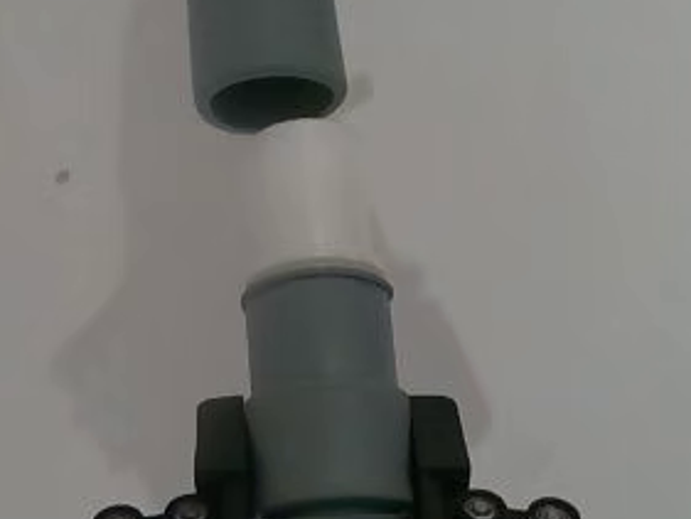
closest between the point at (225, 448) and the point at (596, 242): The point at (225, 448).
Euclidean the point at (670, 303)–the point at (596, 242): 3 cm.
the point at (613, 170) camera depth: 33 cm.
